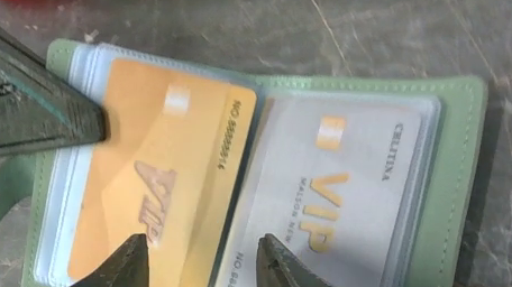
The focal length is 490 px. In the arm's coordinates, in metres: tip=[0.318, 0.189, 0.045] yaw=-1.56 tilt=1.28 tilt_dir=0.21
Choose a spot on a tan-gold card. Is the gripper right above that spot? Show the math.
Tan-gold card: at (165, 164)
Going straight down, the gripper lands at: (245, 256)
Gap right in the image ≈ -0.018 m
Gap up in the image ≈ 0.032 m
Image right, in the arm's axes = (cos(yaw), sin(yaw)) = (cos(-1.56), sin(-1.56)) = (0.011, -1.000)
Image up, in the arm's axes = (-sin(yaw), cos(yaw)) = (1.000, 0.011)
Move = gap right × image right + gap up × image up = -0.018 × (0.011, -1.000) + 0.032 × (1.000, 0.011) = (0.032, 0.018) m
Target = tip + move = (0.318, 0.189) + (0.032, 0.018) = (0.350, 0.207) m
Length of the move = √(0.032² + 0.018²) = 0.037 m
Lined up (within 0.02 m)? 0.037 ≥ 0.02, so no
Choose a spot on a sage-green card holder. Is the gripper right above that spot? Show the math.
Sage-green card holder: at (33, 176)
Going straight down, the gripper lands at: (245, 256)
Gap right in the image ≈ -0.076 m
Gap up in the image ≈ 0.036 m
Image right, in the arm's axes = (cos(yaw), sin(yaw)) = (cos(-1.56), sin(-1.56)) = (0.011, -1.000)
Image up, in the arm's axes = (-sin(yaw), cos(yaw)) = (1.000, 0.011)
Move = gap right × image right + gap up × image up = -0.076 × (0.011, -1.000) + 0.036 × (1.000, 0.011) = (0.035, 0.076) m
Target = tip + move = (0.318, 0.189) + (0.035, 0.076) = (0.353, 0.265) m
Length of the move = √(0.035² + 0.076²) = 0.084 m
Lined up (within 0.02 m)? 0.084 ≥ 0.02, so no
